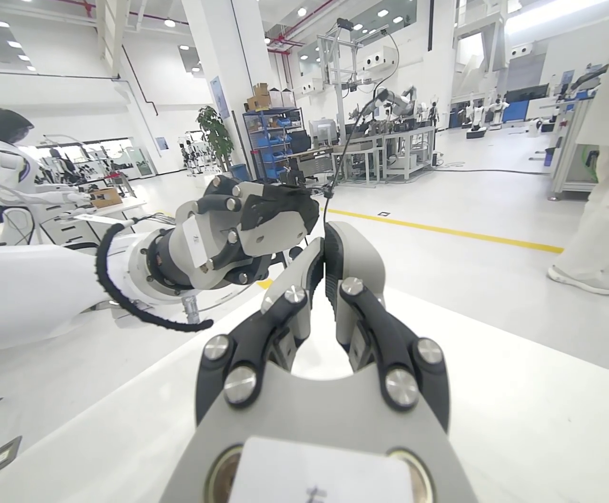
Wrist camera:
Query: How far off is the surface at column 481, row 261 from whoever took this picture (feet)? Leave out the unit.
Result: 5.2
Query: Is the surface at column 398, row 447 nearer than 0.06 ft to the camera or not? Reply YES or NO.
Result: NO.
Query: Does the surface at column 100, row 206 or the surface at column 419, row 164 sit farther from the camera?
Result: surface at column 419, row 164
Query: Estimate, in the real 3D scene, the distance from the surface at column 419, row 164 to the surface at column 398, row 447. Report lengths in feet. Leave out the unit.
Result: 14.7
